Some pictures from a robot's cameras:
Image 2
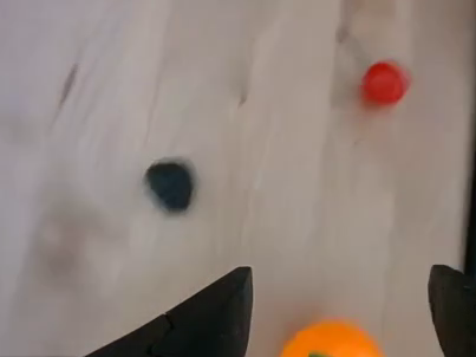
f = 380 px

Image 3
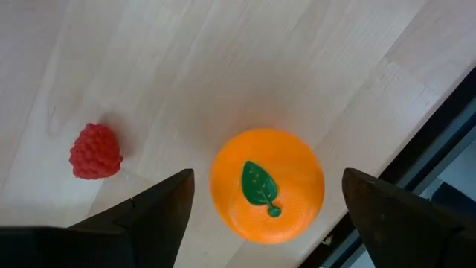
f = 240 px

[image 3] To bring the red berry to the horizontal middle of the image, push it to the right.
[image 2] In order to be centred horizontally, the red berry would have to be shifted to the left.
